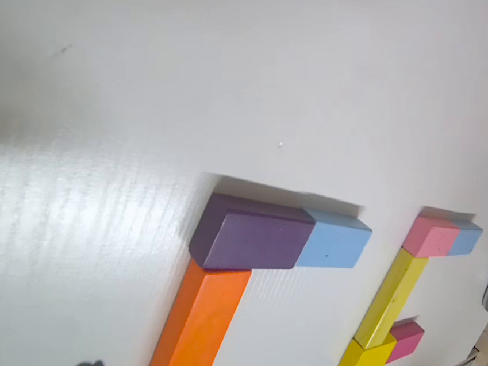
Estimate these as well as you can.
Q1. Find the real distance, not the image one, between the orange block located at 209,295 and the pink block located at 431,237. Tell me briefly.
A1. The distance is about 20.0 cm.

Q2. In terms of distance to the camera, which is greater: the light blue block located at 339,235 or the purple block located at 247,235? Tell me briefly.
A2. That's the light blue block.

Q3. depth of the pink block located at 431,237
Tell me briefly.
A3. Roughly 31.1 cm.

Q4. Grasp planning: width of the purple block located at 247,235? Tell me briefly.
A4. Around 3.2 cm, I'd say.

